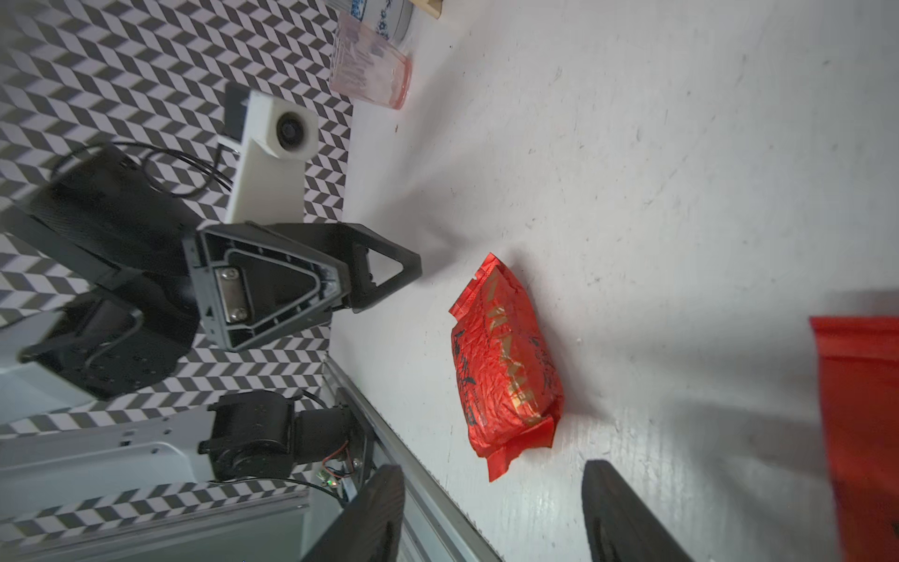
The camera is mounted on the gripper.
Aligning with the red pouch @ (507, 377). Lateral correction? Vertical correction? 14 millimetres right / 5 millimetres up
how far till the fingertips are even with the red pouch @ (507, 377) 34 millimetres
